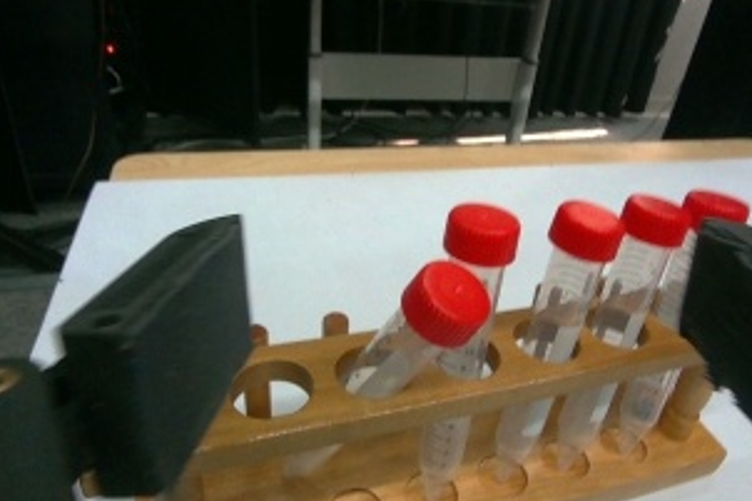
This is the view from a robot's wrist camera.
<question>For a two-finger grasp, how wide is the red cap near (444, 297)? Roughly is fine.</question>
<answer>20mm.</answer>
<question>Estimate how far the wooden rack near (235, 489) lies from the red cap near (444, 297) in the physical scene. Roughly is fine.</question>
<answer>128mm.</answer>
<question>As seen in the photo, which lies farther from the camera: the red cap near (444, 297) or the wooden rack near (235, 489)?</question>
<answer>The wooden rack.</answer>
